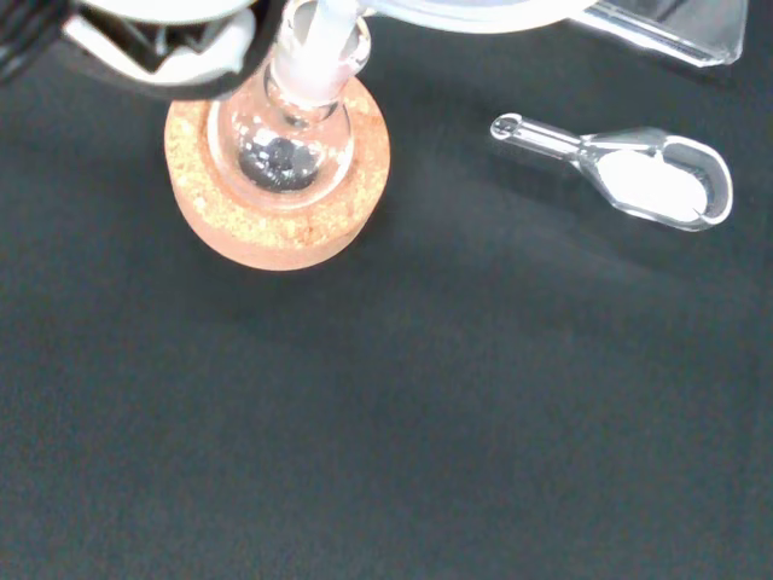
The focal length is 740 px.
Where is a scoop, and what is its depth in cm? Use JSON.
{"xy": [656, 175], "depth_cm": 31.4}
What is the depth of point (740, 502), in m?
0.301
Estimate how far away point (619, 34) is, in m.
0.340
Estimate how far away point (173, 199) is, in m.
0.276
